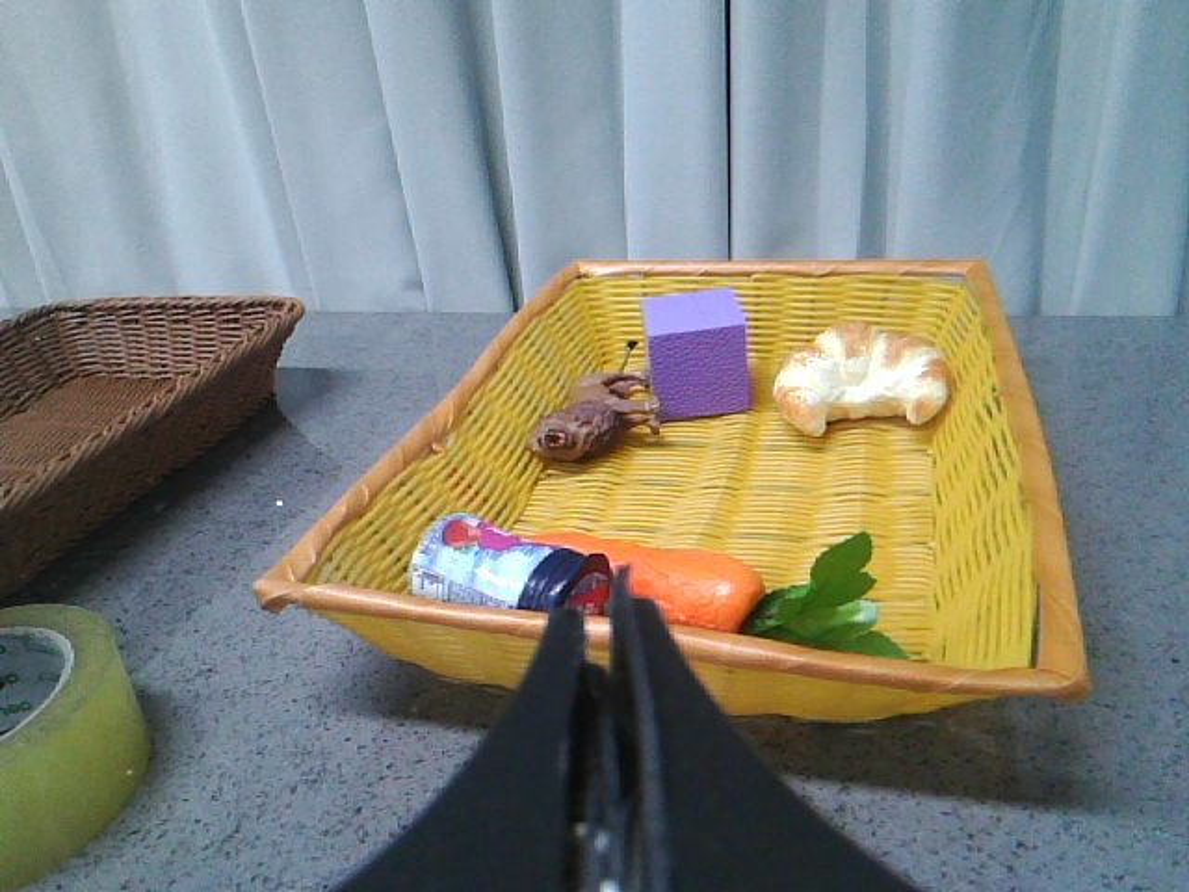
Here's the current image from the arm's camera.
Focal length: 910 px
Rejecting the object shown higher in the frame, which of the purple block near x=695, y=329 or the tape would be chosen? -> the tape
If someone denied that the tape is nearer the camera than the purple block near x=695, y=329, would they be wrong or right? -> wrong
Copying the photo's arrangement of the tape and the purple block near x=695, y=329 onto a shelf, which side would the purple block near x=695, y=329 occupy, left or right? -> right
Does `assert z(the brown toy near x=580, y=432) <= z(the tape)` pass, with z the distance along the camera's optical axis? -> no
Which way does the tape slide in the picture if it's pulled away from the purple block near x=695, y=329, right or left? -> left
Pushing it toward the image centre, which direction does the yellow basket near x=955, y=502 go: left or right? -> left
